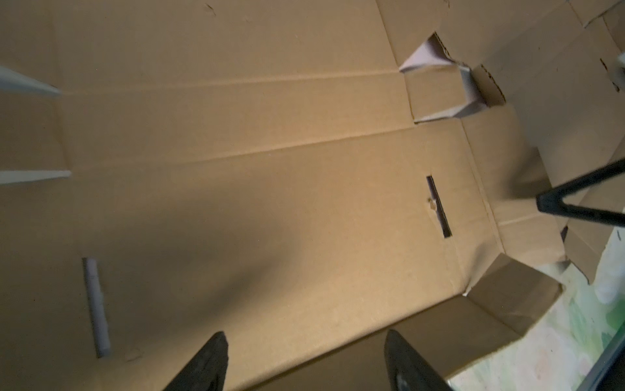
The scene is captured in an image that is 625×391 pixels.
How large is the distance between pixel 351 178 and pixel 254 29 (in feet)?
0.482

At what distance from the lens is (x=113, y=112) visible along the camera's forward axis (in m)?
0.153

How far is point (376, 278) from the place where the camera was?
0.621 ft

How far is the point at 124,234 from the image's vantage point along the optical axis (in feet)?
0.479

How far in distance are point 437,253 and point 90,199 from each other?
28.0 cm

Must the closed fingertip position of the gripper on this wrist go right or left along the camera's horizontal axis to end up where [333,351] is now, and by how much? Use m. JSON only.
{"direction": "right", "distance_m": 0.024}

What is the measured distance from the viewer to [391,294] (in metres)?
0.191

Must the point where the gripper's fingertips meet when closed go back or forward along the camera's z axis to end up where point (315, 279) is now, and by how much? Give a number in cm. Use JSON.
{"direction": "forward", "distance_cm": 8.1}

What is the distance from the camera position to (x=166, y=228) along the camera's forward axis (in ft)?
0.501

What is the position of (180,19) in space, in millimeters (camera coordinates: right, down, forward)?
(-98, -144, 174)

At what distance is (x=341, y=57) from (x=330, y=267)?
0.184 m

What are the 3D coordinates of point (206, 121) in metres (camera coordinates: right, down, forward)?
(-0.076, -0.066, 0.169)

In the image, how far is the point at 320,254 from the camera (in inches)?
7.04

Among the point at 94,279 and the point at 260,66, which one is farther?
the point at 260,66

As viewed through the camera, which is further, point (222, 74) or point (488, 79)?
point (488, 79)

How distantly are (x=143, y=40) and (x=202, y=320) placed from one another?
197mm

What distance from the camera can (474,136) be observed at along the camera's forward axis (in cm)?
24.1

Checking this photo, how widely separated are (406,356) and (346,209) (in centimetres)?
12.5

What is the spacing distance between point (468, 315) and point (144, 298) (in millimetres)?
245

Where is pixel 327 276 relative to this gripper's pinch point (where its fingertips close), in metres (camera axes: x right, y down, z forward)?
(0.020, -0.003, 0.084)

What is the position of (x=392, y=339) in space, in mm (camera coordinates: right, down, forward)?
(35, 46, 86)

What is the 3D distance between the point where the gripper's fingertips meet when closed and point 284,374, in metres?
0.088

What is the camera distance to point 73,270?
0.136 m

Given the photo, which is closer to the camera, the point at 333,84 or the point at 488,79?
the point at 333,84

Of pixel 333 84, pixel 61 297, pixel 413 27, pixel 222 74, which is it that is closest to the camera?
pixel 61 297

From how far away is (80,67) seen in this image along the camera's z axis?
0.152 m

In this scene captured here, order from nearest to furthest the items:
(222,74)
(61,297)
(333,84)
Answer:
(61,297), (222,74), (333,84)
